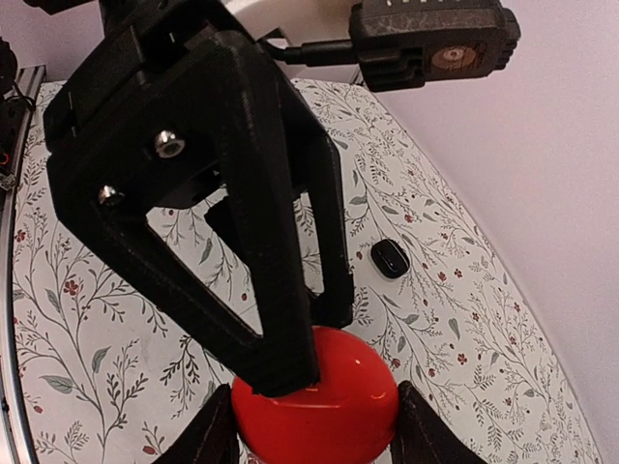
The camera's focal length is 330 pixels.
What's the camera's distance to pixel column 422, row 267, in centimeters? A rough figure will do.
About 45 centimeters.
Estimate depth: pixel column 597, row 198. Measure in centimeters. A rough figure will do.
It's 40 centimeters away.
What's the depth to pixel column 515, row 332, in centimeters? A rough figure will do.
It's 45 centimeters away.
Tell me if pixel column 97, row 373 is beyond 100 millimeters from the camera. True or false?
True
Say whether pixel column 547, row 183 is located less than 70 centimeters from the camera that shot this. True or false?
True
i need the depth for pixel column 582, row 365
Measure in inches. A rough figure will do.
Looks like 17 inches.
